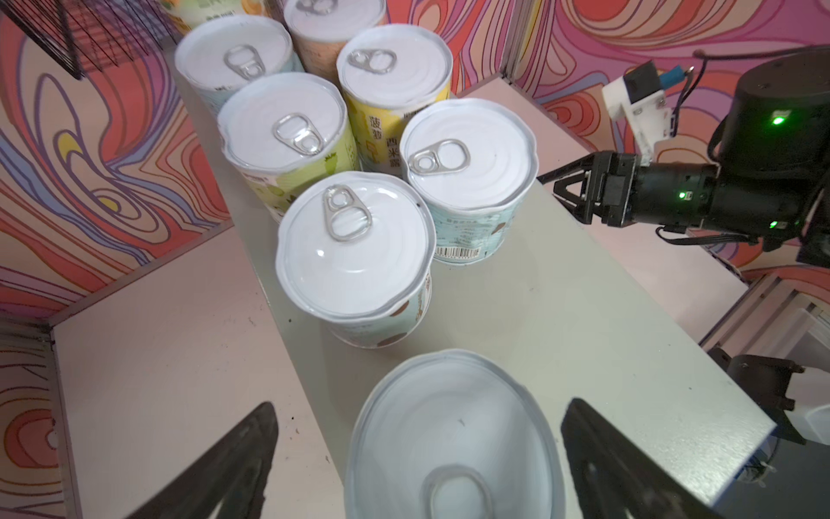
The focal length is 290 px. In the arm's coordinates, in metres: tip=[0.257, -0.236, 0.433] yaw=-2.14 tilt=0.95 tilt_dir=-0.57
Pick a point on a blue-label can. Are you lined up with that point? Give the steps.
Blue-label can: at (468, 145)
Going straight down, the gripper lands at: (415, 422)
Gap right in the image ≈ 0.030 m
Gap up in the image ≈ 0.127 m
Image right, in the arm's axes = (cos(yaw), sin(yaw)) = (cos(-2.14), sin(-2.14)) = (-0.539, -0.842)
Image up, in the arm's axes = (-sin(yaw), cos(yaw)) = (0.842, -0.539)
Move = gap right × image right + gap up × image up = 0.030 × (-0.539, -0.842) + 0.127 × (0.842, -0.539) = (0.091, -0.094) m
Goal = tip + move = (0.257, -0.236) + (0.091, -0.094) = (0.348, -0.330) m
Length of the move = √(0.091² + (-0.094)²) = 0.131 m
Lined up (within 0.02 m)? 0.131 ≥ 0.02, so no
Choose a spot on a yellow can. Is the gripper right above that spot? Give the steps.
Yellow can: at (396, 60)
Going straight down, the gripper lands at: (415, 422)
Gap right in the image ≈ -0.011 m
Gap up in the image ≈ 0.197 m
Image right, in the arm's axes = (cos(yaw), sin(yaw)) = (cos(-2.14), sin(-2.14)) = (-0.539, -0.842)
Image up, in the arm's axes = (-sin(yaw), cos(yaw)) = (0.842, -0.539)
Move = gap right × image right + gap up × image up = -0.011 × (-0.539, -0.842) + 0.197 × (0.842, -0.539) = (0.172, -0.097) m
Goal = tip + move = (0.257, -0.236) + (0.172, -0.097) = (0.429, -0.333) m
Length of the move = √(0.172² + (-0.097)²) = 0.197 m
Lined up (within 0.02 m)? 0.197 ≥ 0.02, so no
